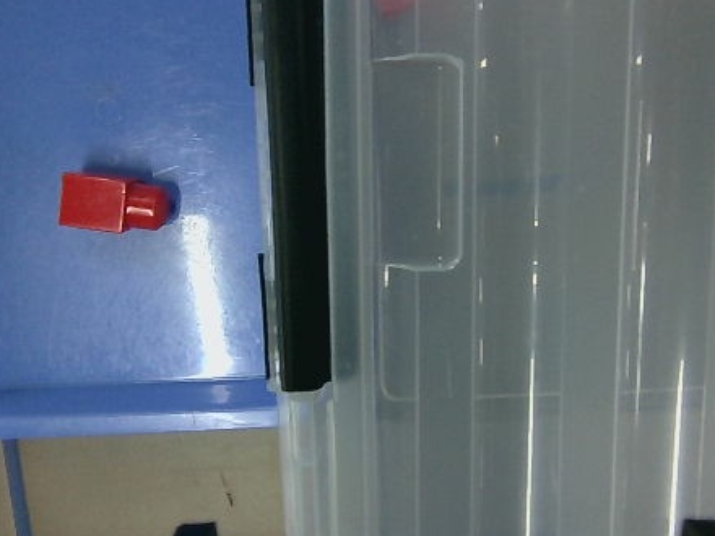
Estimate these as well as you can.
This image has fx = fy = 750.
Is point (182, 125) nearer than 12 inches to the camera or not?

nope

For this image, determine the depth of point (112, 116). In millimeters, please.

Roughly 464 millimeters.

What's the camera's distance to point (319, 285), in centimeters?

I'd say 30.3 centimeters.

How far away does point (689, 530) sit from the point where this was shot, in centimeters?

Close to 13.9 centimeters.

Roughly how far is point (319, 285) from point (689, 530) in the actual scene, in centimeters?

Around 18.7 centimeters.

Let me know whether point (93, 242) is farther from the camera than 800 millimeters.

nope

